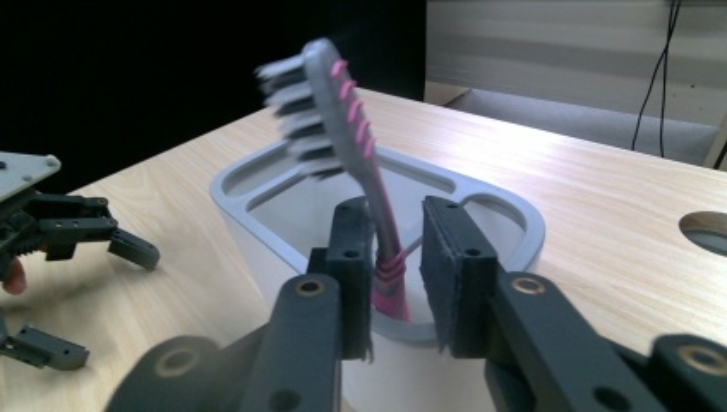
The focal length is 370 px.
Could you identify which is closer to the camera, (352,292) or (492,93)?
(352,292)

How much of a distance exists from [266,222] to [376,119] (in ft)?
1.114

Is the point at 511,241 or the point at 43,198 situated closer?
the point at 511,241

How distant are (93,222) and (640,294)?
1.272 feet

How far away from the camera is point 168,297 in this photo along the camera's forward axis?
28.5 centimetres

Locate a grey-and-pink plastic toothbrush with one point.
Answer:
(366, 172)

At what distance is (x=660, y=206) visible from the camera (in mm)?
286

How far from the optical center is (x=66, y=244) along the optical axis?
0.285 meters

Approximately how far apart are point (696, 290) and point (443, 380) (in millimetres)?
211

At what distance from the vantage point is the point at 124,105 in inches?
38.60

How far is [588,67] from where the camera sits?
4.066 ft

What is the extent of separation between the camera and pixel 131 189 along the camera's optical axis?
434mm

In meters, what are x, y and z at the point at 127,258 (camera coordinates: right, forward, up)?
(-0.192, 0.303, -0.044)

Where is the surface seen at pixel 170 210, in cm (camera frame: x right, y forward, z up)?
(-20.0, 38.7, -0.5)

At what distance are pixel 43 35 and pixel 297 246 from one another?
1009 mm

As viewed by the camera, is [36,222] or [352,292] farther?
[36,222]

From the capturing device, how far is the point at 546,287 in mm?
69

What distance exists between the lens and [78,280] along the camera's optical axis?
317 mm
